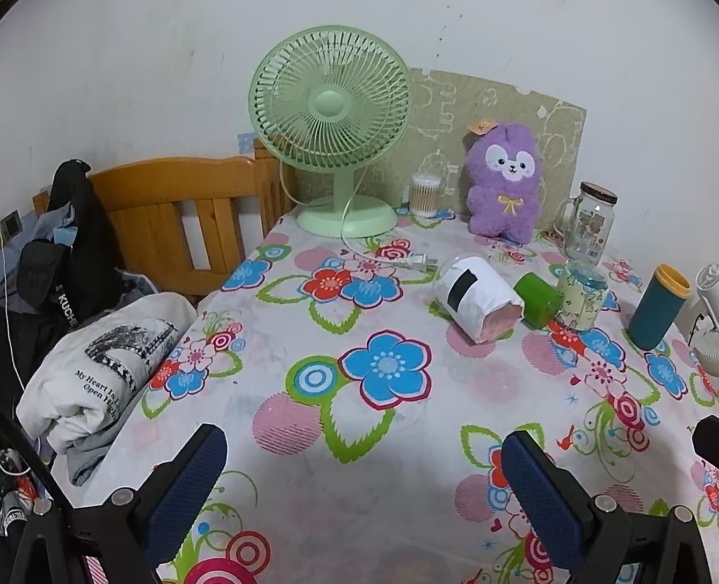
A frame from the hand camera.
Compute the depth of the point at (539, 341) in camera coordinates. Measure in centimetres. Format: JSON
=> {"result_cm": 32}
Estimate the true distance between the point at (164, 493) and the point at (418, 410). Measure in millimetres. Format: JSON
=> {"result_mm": 219}
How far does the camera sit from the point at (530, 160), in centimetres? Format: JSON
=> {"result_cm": 49}
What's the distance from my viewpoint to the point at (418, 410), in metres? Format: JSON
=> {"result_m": 0.25}
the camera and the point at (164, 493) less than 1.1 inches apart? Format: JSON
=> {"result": false}
